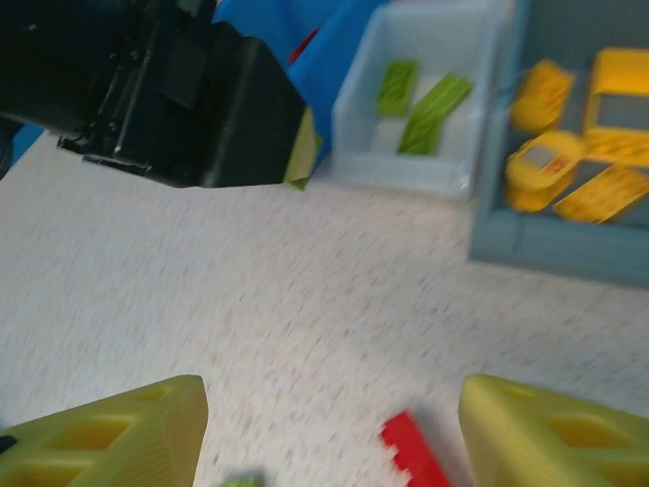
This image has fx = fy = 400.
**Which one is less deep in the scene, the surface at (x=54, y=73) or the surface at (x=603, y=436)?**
surface at (x=603, y=436)

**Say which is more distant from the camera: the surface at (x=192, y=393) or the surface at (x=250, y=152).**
surface at (x=250, y=152)

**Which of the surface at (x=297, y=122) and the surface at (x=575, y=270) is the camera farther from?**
surface at (x=575, y=270)

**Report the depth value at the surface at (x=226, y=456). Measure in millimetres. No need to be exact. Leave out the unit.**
298

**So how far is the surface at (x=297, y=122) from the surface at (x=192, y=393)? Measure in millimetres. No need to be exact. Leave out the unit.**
122

